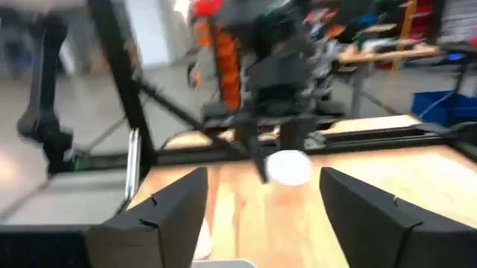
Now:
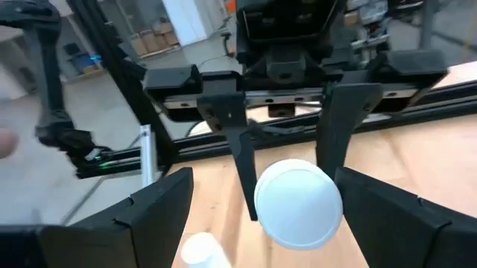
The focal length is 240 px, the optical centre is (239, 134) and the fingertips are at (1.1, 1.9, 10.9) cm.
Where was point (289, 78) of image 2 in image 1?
[279, 113]
